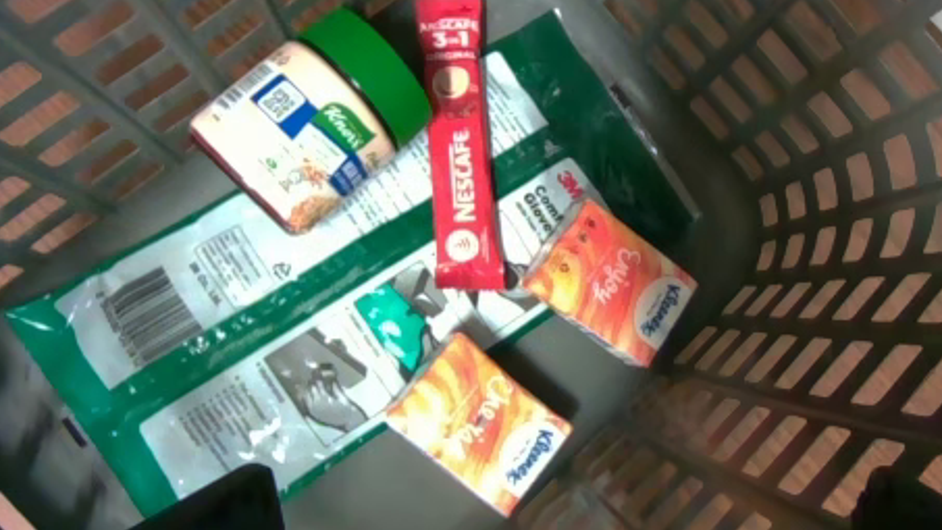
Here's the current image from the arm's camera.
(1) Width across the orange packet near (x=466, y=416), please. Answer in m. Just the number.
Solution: 0.049
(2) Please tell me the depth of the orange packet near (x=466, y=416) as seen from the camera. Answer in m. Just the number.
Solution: 0.305
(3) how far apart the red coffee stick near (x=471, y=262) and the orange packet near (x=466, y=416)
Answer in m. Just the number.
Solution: 0.073
